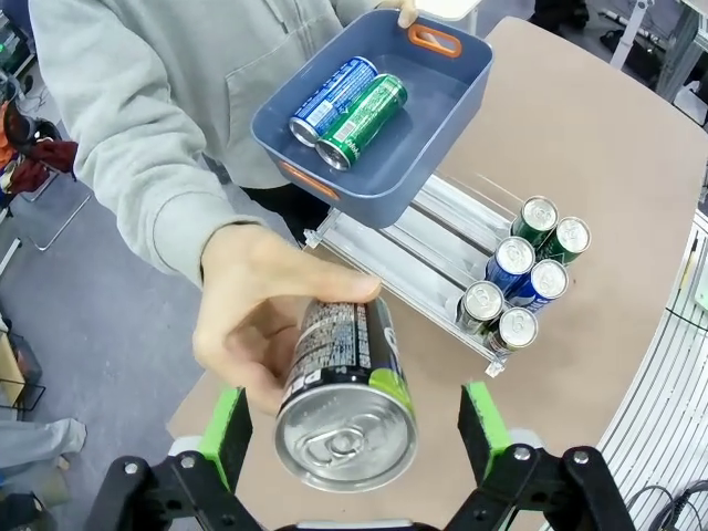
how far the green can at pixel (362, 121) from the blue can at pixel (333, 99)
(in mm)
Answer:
They're about 49 mm apart.
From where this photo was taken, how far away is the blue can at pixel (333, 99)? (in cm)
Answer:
Its depth is about 46 cm.
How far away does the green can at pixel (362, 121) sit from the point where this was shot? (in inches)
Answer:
It's 18 in away.
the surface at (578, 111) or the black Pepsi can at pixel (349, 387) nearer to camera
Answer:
The black Pepsi can at pixel (349, 387) is closer.
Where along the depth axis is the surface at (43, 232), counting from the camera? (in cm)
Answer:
193 cm.
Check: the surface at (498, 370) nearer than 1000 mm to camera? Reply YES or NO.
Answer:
YES
